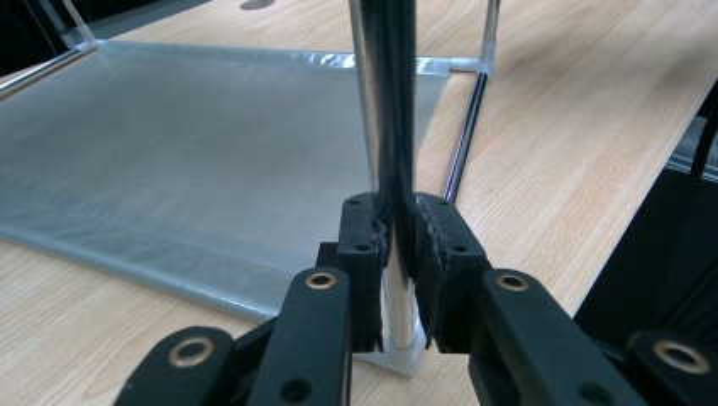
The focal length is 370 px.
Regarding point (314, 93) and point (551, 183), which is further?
point (314, 93)

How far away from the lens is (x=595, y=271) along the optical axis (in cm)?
17.8

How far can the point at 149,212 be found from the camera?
242 millimetres

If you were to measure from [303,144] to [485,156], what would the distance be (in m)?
0.129

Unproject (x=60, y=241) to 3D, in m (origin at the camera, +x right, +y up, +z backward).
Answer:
(-0.191, -0.024, -0.232)

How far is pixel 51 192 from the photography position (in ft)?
0.883

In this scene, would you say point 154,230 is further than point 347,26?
No

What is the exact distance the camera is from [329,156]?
262mm

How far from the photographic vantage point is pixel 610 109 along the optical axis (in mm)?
266

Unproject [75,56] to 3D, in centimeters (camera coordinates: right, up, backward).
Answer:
(-35.2, 18.2, -45.1)

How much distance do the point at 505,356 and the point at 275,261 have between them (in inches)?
6.29

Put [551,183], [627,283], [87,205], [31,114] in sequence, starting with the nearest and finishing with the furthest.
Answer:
[627,283] < [551,183] < [87,205] < [31,114]

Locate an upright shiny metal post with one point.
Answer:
[390, 127]

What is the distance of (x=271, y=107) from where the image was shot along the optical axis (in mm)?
317

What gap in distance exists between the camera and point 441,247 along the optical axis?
8.1 cm

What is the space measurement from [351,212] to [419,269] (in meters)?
0.023

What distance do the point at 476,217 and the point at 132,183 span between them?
23.9 centimetres

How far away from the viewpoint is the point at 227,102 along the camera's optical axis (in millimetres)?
331
